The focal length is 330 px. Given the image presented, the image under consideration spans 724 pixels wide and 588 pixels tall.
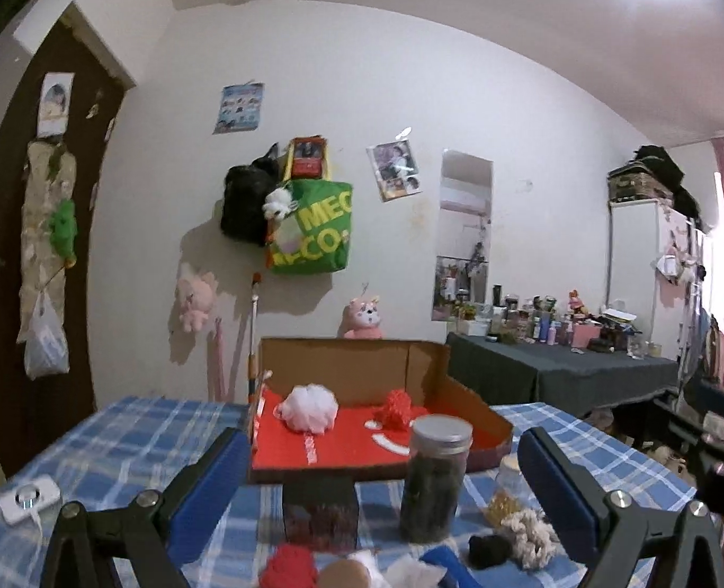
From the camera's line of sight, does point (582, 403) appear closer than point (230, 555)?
No

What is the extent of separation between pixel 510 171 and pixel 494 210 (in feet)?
0.90

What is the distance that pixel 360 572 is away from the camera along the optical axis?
0.18m

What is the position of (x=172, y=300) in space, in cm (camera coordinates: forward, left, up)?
(131.0, 86.9, -0.4)

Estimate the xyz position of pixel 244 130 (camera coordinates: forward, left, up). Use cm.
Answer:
(133.1, 55.5, 78.5)

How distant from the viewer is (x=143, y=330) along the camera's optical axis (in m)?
1.29

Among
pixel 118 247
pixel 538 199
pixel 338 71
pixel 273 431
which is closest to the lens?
pixel 273 431

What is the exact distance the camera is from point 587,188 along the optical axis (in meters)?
1.70

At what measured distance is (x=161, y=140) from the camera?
1253mm

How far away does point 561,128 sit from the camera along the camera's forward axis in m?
1.66

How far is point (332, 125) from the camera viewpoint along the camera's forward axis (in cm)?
140.6

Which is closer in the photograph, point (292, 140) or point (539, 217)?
point (292, 140)

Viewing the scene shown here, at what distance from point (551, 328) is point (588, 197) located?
3.411ft

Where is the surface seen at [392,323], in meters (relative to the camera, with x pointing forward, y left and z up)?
(1.502, -0.143, -0.139)

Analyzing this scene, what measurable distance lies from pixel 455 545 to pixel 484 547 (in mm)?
41

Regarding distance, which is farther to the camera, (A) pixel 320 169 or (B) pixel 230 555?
(A) pixel 320 169

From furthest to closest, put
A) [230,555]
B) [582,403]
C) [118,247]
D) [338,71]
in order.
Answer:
[338,71] > [118,247] > [582,403] > [230,555]

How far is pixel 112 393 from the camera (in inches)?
49.26

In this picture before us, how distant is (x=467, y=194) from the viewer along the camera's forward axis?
5.068 feet

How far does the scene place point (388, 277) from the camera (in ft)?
4.88

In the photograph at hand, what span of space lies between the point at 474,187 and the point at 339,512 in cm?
162.7

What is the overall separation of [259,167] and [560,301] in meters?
1.76

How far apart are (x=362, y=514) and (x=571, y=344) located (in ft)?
4.94
